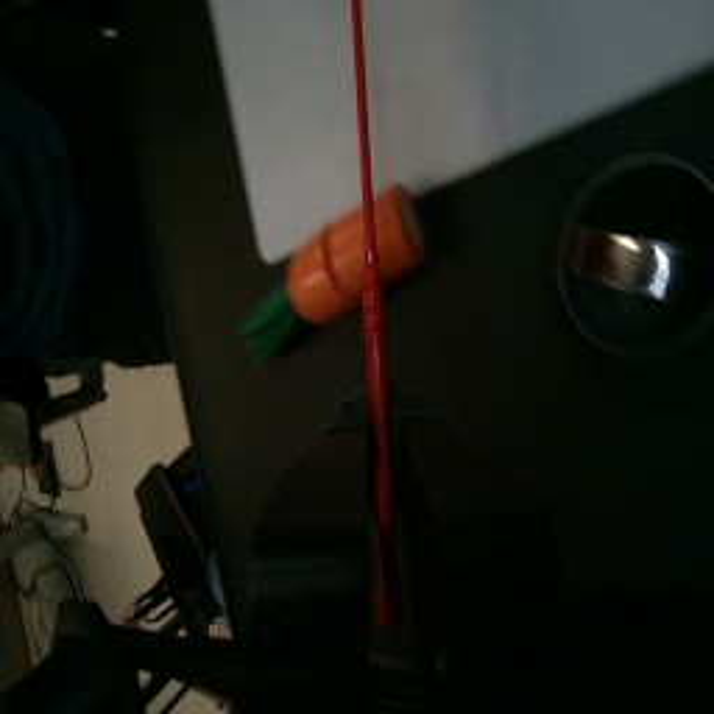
### What's the distance to the point at <400, 341> from the camera position? [cm] Round it. Use a full sentence.
From where the picture was taken, the point at <400, 341> is about 24 centimetres away.

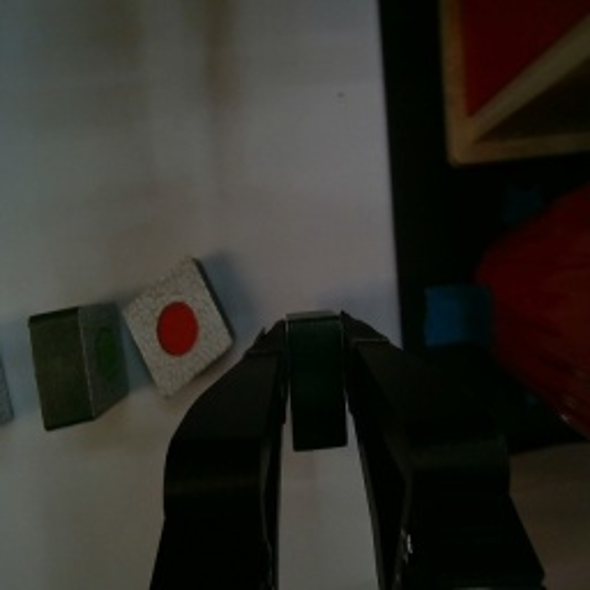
### What's the distance to the point at <178, 56> from the camera position? [cm] Round it. Use a full sentence.
From where the picture was taken, the point at <178, 56> is about 18 centimetres away.

